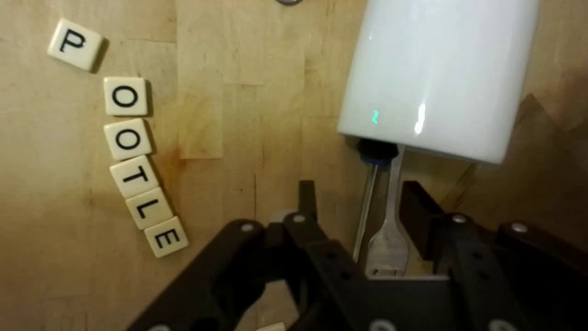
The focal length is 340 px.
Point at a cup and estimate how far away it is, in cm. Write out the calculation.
Pixel: (437, 78)
Edges: (355, 50), (523, 83)
Span in the image = √((523 − 355)² + (83 − 50)²) = 171 px
Real span ≈ 7.7 cm
Depth = focal length × real span ÷ span in the image = 340 × 7.7 ÷ 171 = 15.3 cm
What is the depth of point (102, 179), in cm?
17.5
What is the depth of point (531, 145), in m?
0.248
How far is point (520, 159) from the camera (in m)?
0.247
